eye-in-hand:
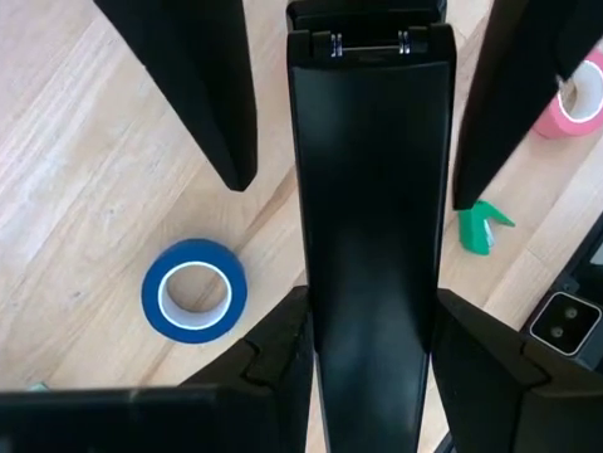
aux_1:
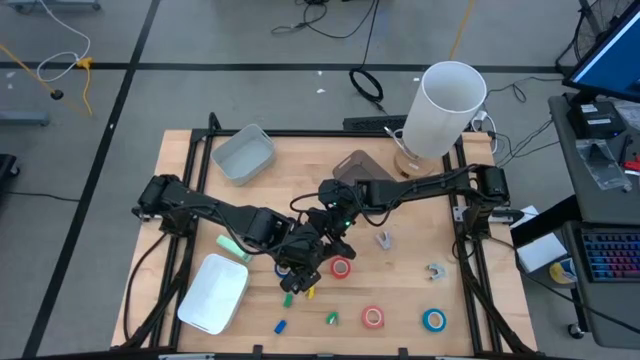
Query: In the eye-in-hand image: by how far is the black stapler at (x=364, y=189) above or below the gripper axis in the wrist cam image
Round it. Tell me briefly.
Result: Shift 0.04 m up to line up.
